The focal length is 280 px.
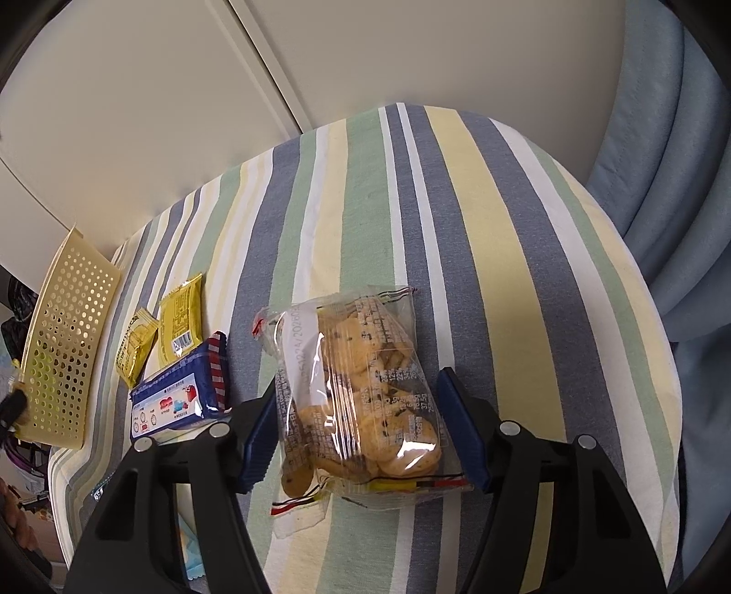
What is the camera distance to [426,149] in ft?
0.657

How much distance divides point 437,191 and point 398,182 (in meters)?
0.031

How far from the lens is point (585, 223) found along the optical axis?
5.25 inches

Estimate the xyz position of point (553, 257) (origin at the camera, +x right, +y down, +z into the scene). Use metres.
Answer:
(0.108, -0.025, 0.132)

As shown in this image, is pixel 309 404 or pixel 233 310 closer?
pixel 309 404

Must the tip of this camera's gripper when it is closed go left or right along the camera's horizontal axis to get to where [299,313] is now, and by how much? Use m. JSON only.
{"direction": "left", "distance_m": 0.025}

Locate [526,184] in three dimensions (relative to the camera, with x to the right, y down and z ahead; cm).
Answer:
(11.2, -8.1, 16.0)

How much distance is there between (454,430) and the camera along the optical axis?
3.57 inches

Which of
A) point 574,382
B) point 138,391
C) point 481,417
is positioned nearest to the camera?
point 481,417

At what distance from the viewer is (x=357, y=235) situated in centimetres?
17.8

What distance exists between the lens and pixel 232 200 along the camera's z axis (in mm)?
248

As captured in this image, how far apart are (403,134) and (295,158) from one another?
0.104m

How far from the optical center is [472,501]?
0.091 meters

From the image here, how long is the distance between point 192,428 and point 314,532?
10.0 cm

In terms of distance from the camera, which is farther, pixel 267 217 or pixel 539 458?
pixel 267 217

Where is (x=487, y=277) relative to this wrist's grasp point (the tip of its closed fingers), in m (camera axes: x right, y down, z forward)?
(0.065, -0.050, 0.011)

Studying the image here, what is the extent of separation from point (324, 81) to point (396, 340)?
0.252 metres

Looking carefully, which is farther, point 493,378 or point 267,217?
point 267,217

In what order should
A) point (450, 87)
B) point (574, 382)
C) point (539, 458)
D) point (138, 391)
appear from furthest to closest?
point (450, 87) > point (138, 391) > point (574, 382) > point (539, 458)

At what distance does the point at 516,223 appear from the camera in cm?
14.9

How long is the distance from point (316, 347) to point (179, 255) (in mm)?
233

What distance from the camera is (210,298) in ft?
0.640

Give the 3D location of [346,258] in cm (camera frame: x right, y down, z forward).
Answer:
(-1.1, -2.6, 17.2)

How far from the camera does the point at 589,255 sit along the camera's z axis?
124mm

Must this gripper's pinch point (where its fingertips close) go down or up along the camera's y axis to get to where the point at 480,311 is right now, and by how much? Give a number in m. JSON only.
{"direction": "up", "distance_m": 0.032}

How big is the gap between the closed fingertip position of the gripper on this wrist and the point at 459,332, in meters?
0.051

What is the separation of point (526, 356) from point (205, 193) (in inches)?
13.49
